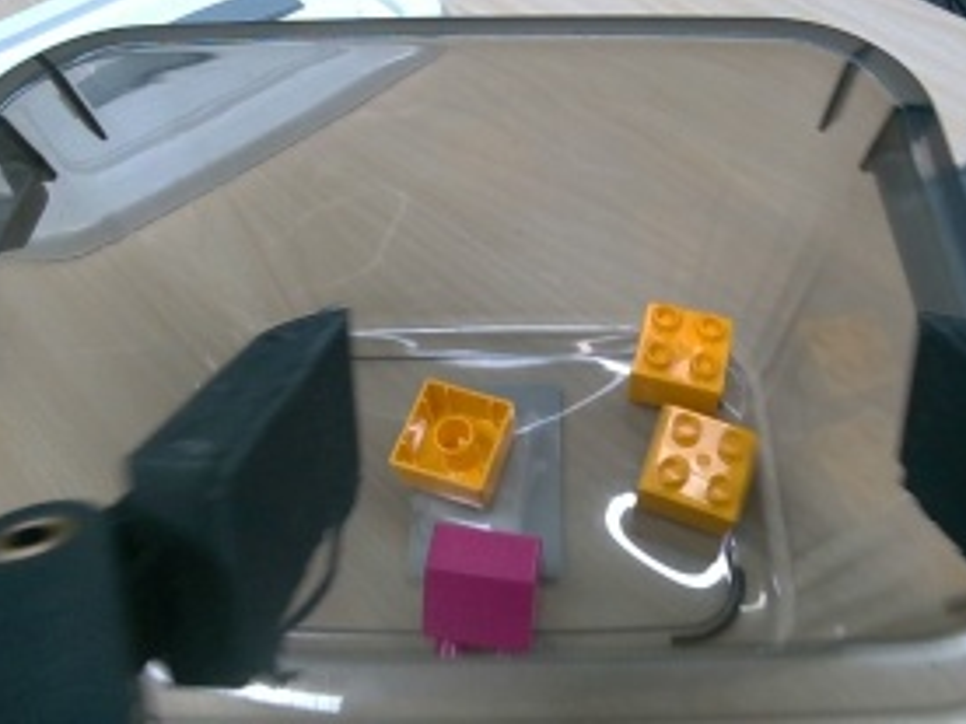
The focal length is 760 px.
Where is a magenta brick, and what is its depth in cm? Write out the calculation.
Position in the image: (484, 564)
Opposite edges: (424, 582), (535, 592)
Span in pixels = √((535 - 424)² + (592 - 582)²) = 111 px
Actual span ≈ 3.2 cm
Distance = focal length × actual span / span in pixels = 760 × 3.2 / 111 = 21.9 cm
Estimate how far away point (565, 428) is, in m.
0.275
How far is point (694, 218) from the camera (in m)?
0.252
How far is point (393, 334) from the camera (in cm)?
29.7
